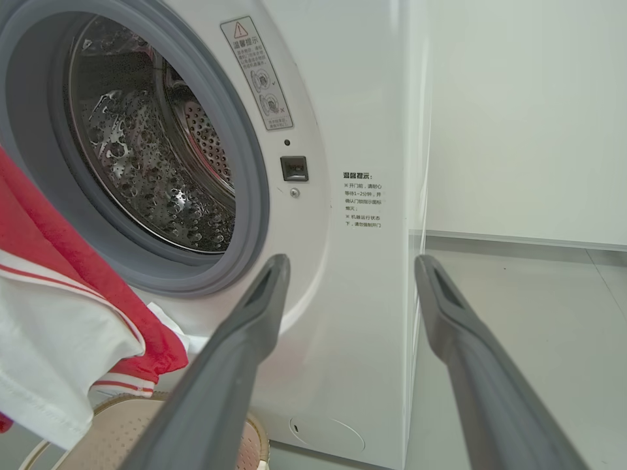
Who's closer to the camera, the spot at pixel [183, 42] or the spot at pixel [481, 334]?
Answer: the spot at pixel [481, 334]
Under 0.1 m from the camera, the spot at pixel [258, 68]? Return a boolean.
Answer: false
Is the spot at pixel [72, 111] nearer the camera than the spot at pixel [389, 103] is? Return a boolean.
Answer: false
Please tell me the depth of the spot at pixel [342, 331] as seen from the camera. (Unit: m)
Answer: 0.313 m
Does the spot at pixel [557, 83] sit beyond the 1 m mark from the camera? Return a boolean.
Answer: false
